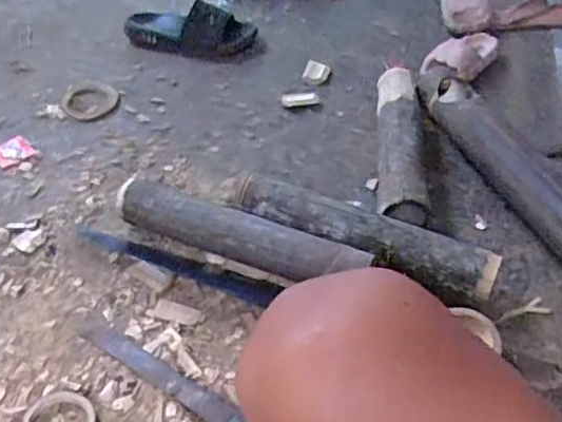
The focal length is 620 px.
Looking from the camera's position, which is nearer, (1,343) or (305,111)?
(1,343)

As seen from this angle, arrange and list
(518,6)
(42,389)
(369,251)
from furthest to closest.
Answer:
(518,6), (369,251), (42,389)

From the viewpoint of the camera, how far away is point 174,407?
2.297ft

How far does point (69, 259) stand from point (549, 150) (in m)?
0.746

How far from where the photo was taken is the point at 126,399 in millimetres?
712

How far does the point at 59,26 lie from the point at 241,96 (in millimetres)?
359

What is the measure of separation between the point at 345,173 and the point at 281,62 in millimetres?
272

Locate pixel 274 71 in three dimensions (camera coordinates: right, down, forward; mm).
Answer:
(-11, -248, 1101)

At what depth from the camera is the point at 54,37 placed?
43.47 inches

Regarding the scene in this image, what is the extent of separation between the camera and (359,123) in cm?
102.0

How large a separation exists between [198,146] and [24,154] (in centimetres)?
26.7

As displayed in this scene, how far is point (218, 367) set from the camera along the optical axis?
0.736 meters

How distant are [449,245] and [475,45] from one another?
51.1cm

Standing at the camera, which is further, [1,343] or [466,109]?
[466,109]

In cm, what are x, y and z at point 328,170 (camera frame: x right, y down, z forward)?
(7.5, -6.4, 97.0)

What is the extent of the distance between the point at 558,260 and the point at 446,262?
0.627 feet

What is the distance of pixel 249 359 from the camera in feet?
0.938

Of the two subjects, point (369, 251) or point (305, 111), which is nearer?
point (369, 251)

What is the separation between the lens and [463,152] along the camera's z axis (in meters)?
0.972

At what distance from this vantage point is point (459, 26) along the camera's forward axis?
1222 mm

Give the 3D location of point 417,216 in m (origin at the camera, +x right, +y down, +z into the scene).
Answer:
(0.182, 0.008, 0.821)

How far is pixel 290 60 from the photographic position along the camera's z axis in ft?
3.678

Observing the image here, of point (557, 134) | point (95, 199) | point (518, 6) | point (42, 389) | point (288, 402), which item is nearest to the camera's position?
point (288, 402)
